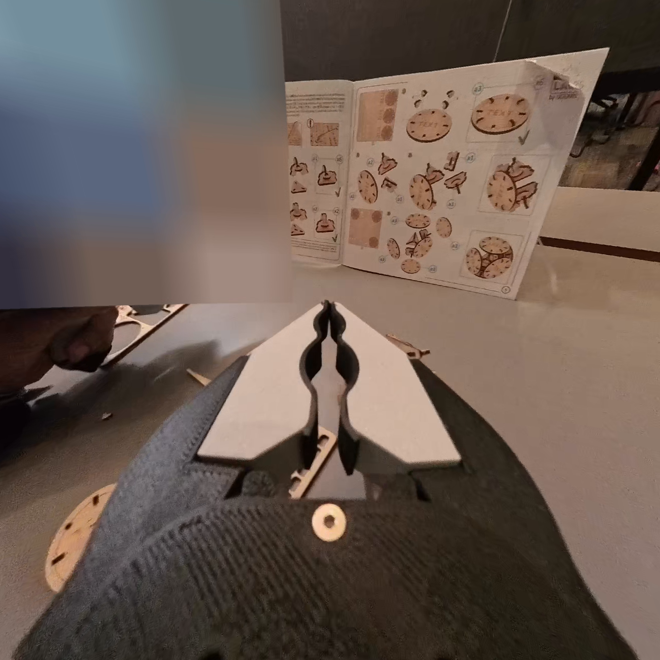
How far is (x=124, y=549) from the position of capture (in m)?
0.050

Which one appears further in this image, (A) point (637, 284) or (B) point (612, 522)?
(A) point (637, 284)

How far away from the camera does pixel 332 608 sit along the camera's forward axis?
1.60 inches

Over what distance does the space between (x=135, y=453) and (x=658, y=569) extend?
290mm

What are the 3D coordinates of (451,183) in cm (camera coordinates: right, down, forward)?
(10.7, -12.9, 24.5)

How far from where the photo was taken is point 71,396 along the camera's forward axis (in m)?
0.245

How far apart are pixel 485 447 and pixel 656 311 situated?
27.0 centimetres

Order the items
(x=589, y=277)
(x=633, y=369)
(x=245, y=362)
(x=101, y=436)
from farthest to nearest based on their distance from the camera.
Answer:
(x=589, y=277) → (x=101, y=436) → (x=633, y=369) → (x=245, y=362)

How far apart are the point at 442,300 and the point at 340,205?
0.148m

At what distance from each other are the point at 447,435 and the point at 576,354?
20.0cm

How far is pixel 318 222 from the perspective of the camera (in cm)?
32.1

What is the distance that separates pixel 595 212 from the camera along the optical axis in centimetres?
33.5

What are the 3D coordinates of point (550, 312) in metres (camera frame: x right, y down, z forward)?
(0.185, -0.014, 0.234)

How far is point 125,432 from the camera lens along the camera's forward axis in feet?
0.692

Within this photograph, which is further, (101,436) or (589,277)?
(589,277)

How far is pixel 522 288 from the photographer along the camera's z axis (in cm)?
26.0

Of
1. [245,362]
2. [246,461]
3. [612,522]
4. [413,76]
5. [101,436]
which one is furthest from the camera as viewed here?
[413,76]

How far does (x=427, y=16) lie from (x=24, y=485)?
46.6cm

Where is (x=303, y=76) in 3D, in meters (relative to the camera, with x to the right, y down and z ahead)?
(-0.028, -0.270, 0.297)

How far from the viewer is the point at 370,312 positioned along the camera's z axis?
26.8cm

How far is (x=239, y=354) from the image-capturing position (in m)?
0.252

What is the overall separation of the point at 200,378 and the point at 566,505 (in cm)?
24.9

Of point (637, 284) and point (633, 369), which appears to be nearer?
point (633, 369)
